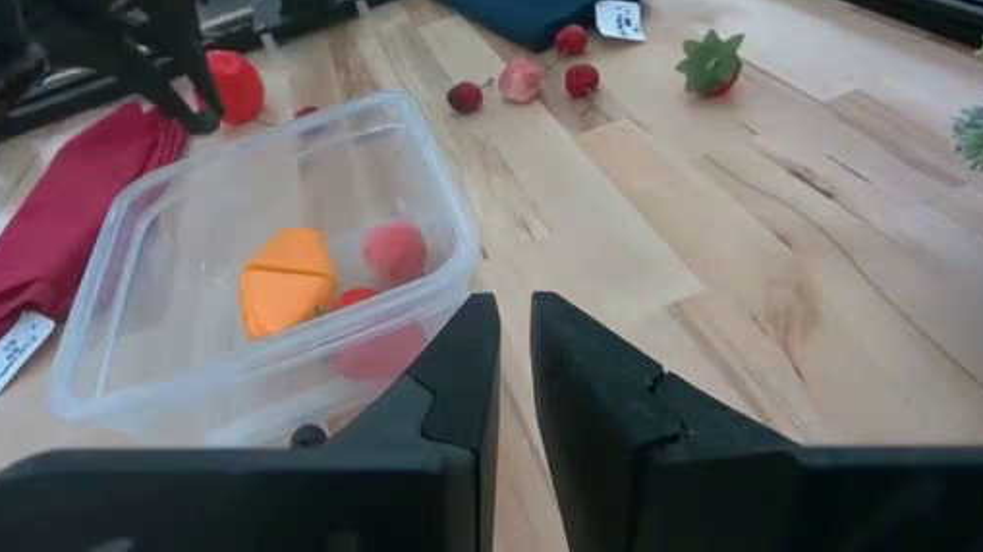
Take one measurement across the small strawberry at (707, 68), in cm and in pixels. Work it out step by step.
Physical size ≈ 3.8 cm
Edges: (704, 95), (713, 32)
Apparent size = √((713 − 704)² + (95 − 32)²) = 64 px
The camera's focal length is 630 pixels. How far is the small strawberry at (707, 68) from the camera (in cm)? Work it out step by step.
Depth = focal length × physical size ÷ apparent size = 630 × 3.8 ÷ 64 = 37.4 cm
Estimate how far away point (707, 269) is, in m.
0.284
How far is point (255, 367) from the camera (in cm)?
22.1
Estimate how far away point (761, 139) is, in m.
0.345
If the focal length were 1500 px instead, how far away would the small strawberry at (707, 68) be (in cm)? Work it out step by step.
Depth = focal length × physical size ÷ apparent size = 1500 × 3.8 ÷ 64 = 89.1 cm
